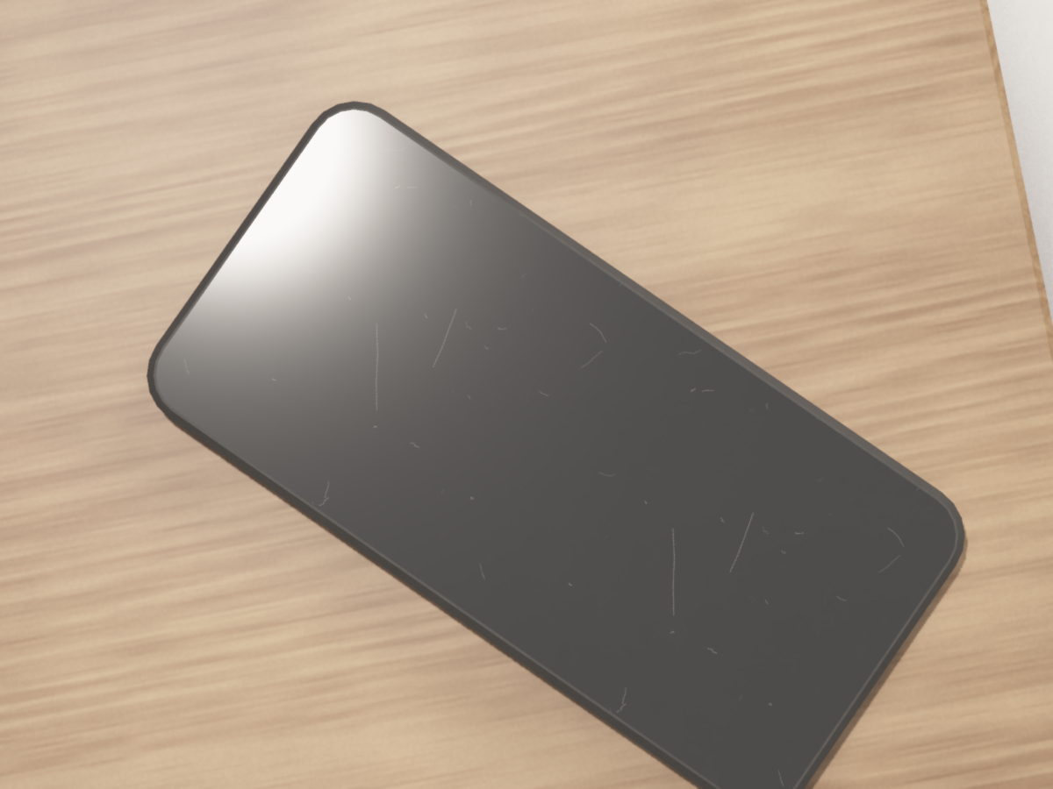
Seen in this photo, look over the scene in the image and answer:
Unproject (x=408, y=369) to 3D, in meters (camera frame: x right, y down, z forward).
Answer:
(-0.023, -0.005, 0.530)

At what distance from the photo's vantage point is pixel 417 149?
533 mm

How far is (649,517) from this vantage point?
0.528 meters

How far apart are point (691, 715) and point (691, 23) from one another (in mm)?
135

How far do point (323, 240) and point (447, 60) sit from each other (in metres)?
0.044

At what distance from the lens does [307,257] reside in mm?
532

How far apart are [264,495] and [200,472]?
0.043ft

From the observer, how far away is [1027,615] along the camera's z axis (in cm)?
53.5

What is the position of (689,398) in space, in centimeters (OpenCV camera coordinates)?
(3.1, 0.1, 53.0)

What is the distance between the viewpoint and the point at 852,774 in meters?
0.533

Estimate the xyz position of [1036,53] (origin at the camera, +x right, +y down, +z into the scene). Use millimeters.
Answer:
(265, -177, 1437)

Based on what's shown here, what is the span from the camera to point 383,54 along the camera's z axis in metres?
0.543

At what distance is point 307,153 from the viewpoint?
533mm

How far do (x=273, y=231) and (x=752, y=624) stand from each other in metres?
0.119

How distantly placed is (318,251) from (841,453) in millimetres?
107

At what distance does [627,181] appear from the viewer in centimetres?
54.1

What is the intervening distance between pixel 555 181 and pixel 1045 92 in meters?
0.939

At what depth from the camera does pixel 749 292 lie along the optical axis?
0.539 meters
